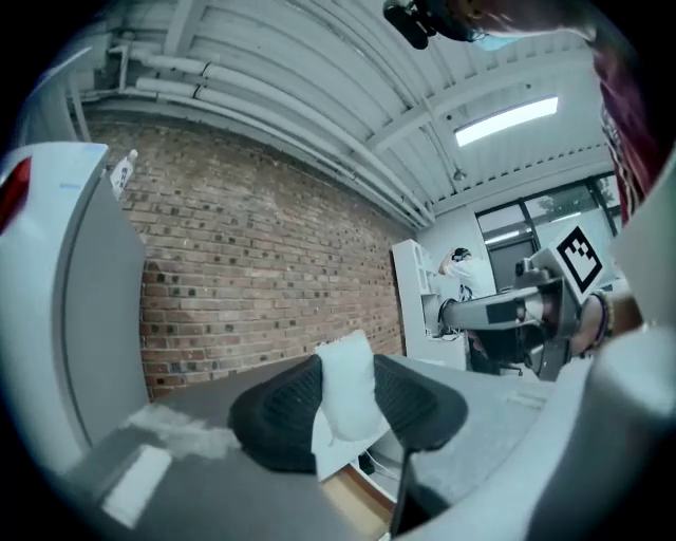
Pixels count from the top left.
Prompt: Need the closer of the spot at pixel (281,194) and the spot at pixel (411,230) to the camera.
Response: spot at pixel (281,194)

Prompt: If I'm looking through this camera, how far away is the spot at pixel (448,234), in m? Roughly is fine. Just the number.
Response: 2.4

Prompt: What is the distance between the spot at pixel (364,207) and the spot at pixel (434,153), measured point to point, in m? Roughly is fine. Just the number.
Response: 1.2

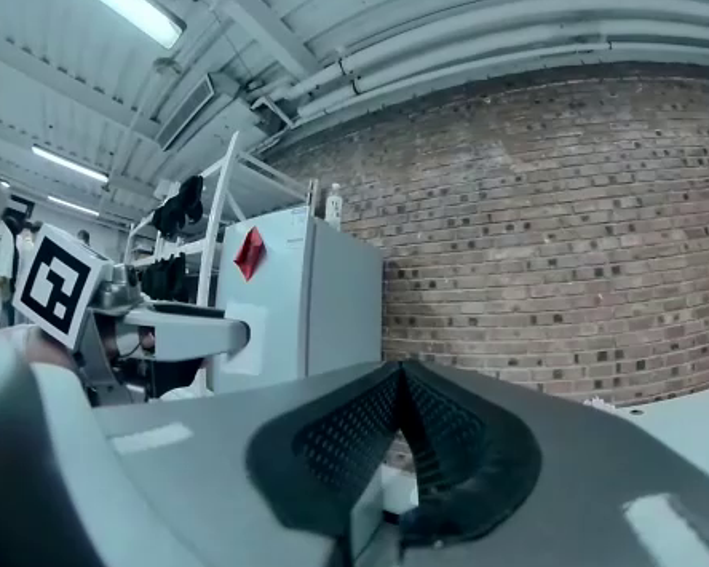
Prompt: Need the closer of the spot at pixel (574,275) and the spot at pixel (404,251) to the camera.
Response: spot at pixel (574,275)

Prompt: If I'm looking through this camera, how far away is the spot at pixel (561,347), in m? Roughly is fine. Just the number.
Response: 0.7

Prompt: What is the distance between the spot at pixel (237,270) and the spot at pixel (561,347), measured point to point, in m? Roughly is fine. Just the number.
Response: 1.3

